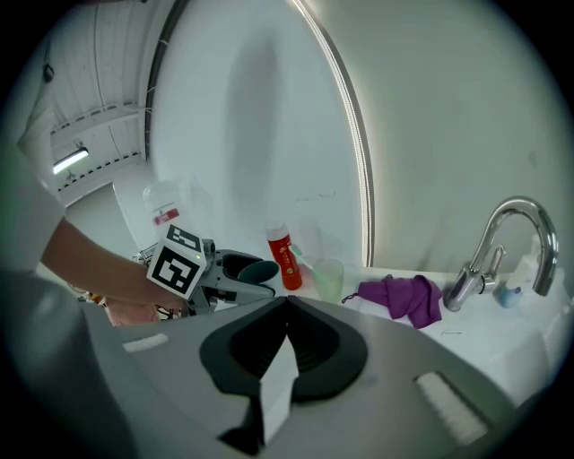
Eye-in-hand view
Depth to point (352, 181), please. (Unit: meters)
0.281 meters
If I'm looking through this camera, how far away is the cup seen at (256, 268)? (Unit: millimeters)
272 millimeters
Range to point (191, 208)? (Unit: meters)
0.939 meters
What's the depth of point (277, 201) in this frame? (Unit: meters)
0.435 meters
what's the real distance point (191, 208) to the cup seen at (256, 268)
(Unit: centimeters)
99.4 centimeters
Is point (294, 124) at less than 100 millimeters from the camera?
No
